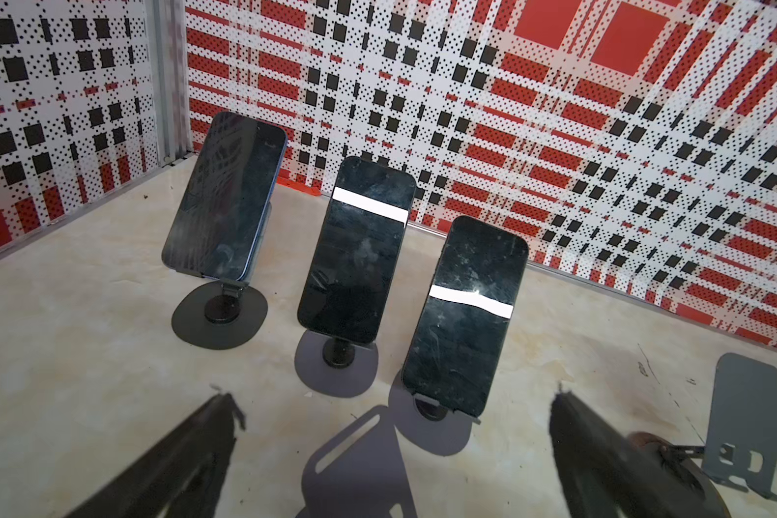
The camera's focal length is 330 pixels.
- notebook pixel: No notebook in this image
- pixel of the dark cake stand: Not in the image
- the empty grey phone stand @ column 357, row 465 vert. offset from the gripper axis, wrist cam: Down: 97 mm
